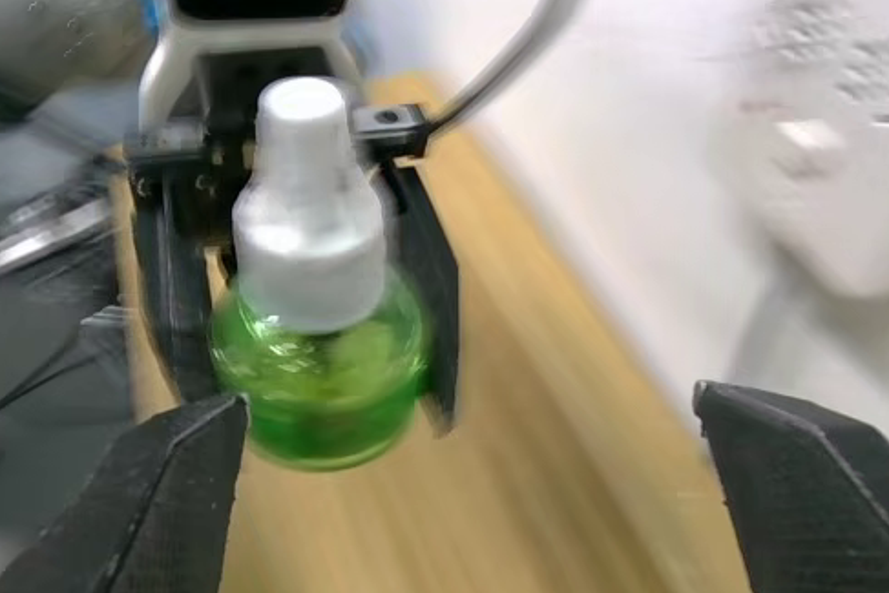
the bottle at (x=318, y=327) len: 0.066 m
